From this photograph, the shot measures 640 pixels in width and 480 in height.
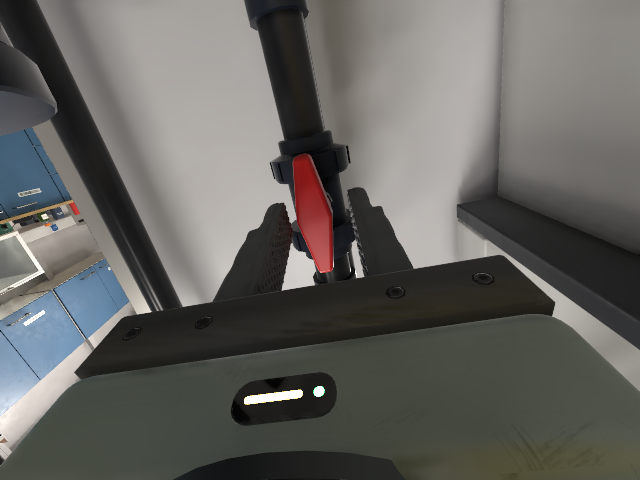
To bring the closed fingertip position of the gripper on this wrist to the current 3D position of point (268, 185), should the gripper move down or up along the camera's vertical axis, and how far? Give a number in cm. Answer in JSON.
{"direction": "up", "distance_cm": 5.2}

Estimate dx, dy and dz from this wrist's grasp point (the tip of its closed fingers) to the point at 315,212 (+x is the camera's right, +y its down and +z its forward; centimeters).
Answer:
(-0.2, 0.1, -1.0)

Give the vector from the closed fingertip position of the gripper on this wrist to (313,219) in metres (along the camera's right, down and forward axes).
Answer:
(-0.003, 0.005, -0.008)

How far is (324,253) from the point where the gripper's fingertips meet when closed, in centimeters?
2.8

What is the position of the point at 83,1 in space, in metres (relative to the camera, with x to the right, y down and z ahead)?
(-0.248, -0.250, 0.290)

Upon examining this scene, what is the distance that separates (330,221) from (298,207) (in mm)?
22

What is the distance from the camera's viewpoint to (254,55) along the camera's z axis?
304 millimetres

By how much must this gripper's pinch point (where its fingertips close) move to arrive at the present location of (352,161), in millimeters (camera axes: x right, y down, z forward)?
(41, -79, 160)

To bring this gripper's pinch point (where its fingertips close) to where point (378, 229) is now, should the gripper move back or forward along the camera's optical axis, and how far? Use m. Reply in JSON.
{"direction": "back", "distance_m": 0.065}

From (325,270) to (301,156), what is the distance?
7.7 cm

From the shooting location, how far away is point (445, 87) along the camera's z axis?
12.24 inches

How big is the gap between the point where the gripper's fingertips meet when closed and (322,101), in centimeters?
19.6

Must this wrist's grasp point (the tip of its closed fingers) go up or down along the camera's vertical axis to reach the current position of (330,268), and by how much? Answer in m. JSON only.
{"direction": "down", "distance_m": 0.038}

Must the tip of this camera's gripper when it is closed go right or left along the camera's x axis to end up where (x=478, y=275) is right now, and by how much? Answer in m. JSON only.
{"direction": "right", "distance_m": 0.039}

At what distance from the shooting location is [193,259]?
0.404 m

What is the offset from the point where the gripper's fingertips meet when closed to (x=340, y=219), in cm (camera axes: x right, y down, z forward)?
(1.7, 0.2, 3.8)

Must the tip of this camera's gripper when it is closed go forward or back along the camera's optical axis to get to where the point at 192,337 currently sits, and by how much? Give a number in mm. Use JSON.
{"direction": "back", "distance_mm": 116}

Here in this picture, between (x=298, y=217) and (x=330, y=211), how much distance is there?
0.021 meters

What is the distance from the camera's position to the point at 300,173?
0.543 ft

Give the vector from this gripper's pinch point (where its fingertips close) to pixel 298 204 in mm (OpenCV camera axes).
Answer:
(-13, -4, -12)
